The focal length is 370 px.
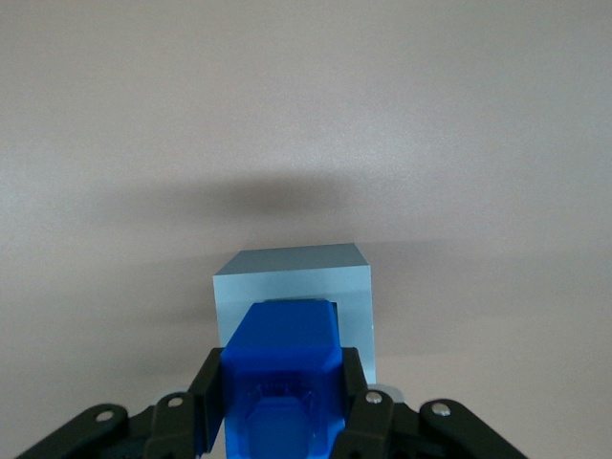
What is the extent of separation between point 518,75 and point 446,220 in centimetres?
12.2

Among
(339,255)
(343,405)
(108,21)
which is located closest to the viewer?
(343,405)

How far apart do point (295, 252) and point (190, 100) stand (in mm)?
140

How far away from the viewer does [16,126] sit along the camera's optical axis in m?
0.282

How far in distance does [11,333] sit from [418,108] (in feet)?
1.225

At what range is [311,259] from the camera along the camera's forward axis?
0.242 meters

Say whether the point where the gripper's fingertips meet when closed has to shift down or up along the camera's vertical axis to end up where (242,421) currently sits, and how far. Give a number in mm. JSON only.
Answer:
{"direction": "down", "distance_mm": 18}

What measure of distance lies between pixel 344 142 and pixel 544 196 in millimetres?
162

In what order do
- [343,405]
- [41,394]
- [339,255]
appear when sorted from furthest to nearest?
1. [41,394]
2. [339,255]
3. [343,405]

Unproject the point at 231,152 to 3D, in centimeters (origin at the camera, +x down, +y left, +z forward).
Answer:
(-6.0, 6.0, 28.3)

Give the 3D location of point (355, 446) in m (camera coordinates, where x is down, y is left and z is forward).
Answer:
(0.046, -0.010, 0.079)

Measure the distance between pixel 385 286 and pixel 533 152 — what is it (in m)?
0.154

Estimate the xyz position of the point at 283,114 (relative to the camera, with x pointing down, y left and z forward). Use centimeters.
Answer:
(-8.8, 2.0, 28.0)

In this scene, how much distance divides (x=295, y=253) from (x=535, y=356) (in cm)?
21.7

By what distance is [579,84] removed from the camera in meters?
0.277

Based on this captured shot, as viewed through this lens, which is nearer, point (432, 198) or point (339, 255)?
point (339, 255)

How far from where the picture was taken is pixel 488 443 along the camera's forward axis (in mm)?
85

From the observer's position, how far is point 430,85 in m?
0.277

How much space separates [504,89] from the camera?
0.910 feet

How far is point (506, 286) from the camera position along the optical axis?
29.4 centimetres

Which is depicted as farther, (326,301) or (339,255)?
(339,255)

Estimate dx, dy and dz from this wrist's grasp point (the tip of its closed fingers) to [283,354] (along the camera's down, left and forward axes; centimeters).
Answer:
(-0.5, 0.1, -1.2)

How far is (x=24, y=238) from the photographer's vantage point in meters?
0.291

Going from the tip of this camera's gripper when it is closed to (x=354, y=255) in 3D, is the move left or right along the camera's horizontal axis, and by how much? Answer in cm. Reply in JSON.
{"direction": "right", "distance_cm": 3.9}

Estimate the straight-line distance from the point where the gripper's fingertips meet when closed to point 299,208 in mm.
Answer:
150

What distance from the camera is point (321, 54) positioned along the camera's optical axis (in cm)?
27.5

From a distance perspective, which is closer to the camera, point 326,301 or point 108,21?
point 326,301
